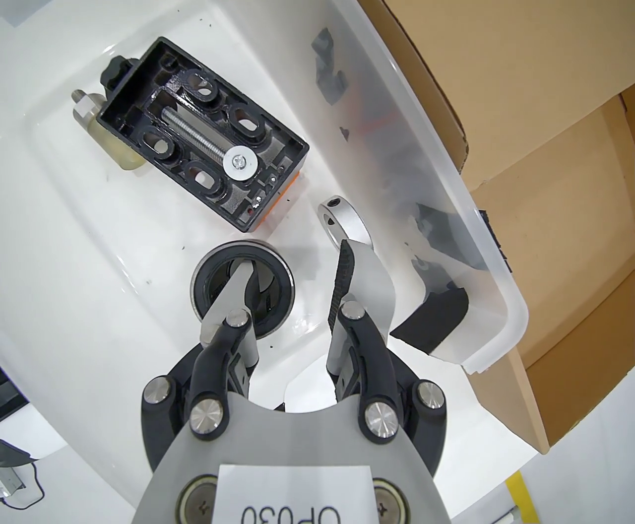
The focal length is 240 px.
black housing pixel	(x=203, y=133)
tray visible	Yes.
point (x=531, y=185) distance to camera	7.8 inches.
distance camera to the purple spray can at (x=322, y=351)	Not in view.
